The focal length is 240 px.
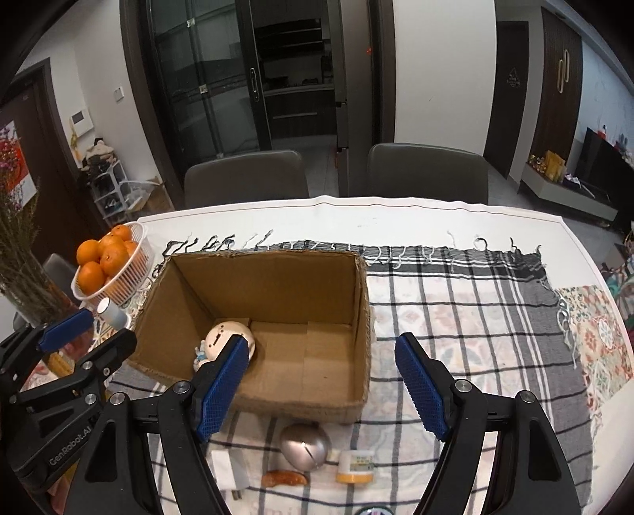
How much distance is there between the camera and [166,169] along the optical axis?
1.375m

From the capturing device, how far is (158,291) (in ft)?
0.773

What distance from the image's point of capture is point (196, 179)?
59.5 centimetres

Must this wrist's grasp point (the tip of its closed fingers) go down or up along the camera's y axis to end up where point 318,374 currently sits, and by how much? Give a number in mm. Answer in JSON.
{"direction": "down", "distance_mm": 93}

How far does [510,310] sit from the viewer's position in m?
0.329

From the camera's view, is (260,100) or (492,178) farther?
(492,178)

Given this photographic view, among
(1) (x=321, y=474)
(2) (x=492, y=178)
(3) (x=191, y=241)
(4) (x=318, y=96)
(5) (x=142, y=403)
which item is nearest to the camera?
(5) (x=142, y=403)

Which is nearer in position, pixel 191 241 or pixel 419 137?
pixel 191 241

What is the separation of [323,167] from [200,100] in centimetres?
139.7

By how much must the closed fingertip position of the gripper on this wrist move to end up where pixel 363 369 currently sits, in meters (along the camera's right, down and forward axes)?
(0.031, 0.035, 0.039)

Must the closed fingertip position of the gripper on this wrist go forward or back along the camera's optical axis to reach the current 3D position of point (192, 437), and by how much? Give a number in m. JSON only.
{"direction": "back", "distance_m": 0.080}

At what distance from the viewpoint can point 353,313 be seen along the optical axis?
0.316 m

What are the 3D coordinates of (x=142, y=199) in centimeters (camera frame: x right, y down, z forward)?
(-122.6, -50.5, 129.2)

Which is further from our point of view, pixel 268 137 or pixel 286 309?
pixel 268 137

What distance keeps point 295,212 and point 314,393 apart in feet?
1.317

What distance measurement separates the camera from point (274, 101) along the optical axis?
8.280 feet

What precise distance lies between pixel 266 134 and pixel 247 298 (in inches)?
51.88

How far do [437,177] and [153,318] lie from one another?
2.244 feet

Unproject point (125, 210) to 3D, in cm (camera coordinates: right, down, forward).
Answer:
(-139.4, -44.8, 128.4)

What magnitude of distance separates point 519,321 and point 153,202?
1.931 m

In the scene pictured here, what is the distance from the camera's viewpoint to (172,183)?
1465 mm

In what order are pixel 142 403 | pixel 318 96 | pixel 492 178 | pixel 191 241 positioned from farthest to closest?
1. pixel 318 96
2. pixel 492 178
3. pixel 191 241
4. pixel 142 403

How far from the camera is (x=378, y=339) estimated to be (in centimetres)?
33.0

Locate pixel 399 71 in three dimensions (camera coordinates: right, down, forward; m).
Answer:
(0.393, -1.002, 0.861)

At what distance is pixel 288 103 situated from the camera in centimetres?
254.6

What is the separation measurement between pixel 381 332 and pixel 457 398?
0.933 ft

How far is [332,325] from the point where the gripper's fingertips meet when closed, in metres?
0.212
